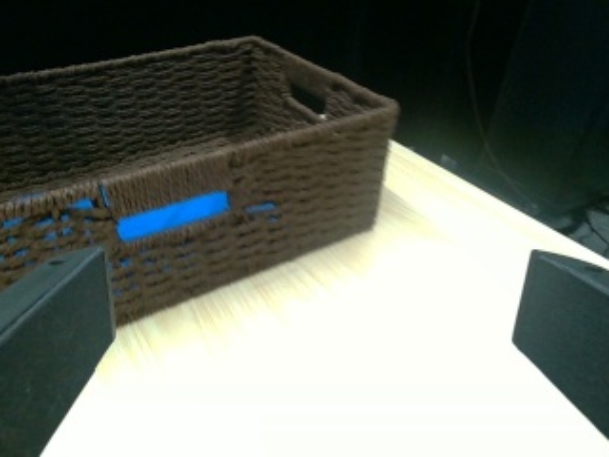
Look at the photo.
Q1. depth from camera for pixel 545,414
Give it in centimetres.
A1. ~26.5 cm

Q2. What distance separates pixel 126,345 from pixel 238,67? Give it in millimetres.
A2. ~365 mm

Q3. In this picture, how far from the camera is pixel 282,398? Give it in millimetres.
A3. ~265 mm

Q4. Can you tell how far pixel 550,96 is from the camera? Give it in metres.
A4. ~1.409 m

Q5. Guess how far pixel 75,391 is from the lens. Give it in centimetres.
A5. ~7.4 cm

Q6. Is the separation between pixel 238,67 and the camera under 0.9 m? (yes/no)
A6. yes

